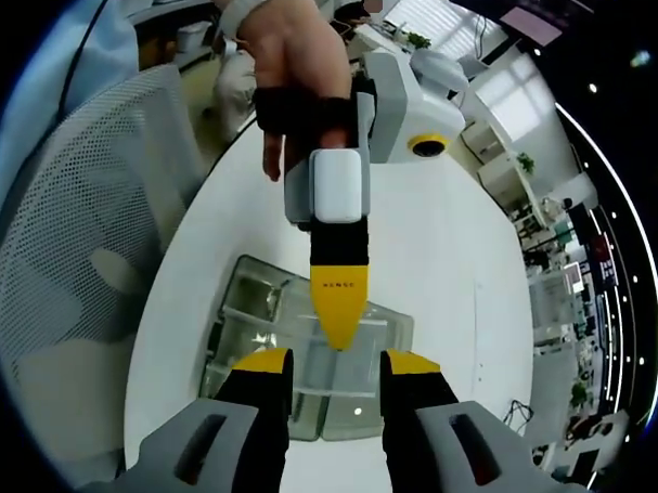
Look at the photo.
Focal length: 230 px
The spot at pixel <338, 75> is how far from the camera? -> Roughly 96 millimeters.
What is the depth value of the spot at pixel <157, 332>? -> The camera is 169 millimeters from the spot at pixel <157, 332>.
In this picture, how far from the camera is the spot at pixel <349, 306>? -> Approximately 109 millimeters.
Range to the spot at pixel <265, 194>? -> About 287 millimeters.
Depth of the spot at pixel <295, 263> from the viewer? -> The camera is 271 millimeters from the spot at pixel <295, 263>.
Camera-to-spot at pixel <448, 338> range? -> Depth: 351 millimeters.
How far from the camera would you say the spot at pixel <474, 350> is? -> Around 380 millimeters.
how far away is the spot at pixel <349, 306> from the spot at pixel <295, 263> -> Somewhere around 170 millimeters.
